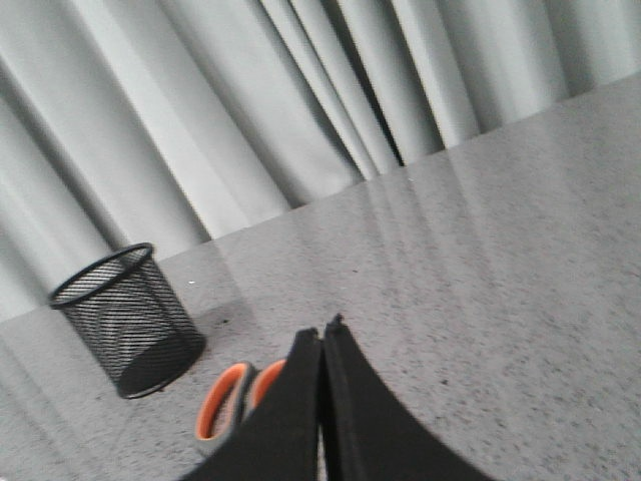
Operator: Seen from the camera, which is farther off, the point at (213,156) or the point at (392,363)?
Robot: Of the point at (213,156) and the point at (392,363), the one sitting further away is the point at (213,156).
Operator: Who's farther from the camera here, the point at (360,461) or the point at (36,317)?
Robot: Of the point at (360,461) and the point at (36,317), the more remote from the camera is the point at (36,317).
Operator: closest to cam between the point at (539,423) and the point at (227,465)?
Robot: Between the point at (539,423) and the point at (227,465), the lens is nearest to the point at (227,465).
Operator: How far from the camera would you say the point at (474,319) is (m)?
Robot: The camera sees the point at (474,319) at a depth of 0.299 metres.
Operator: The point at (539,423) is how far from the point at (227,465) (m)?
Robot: The direct distance between the point at (227,465) and the point at (539,423) works out to 0.195 metres.
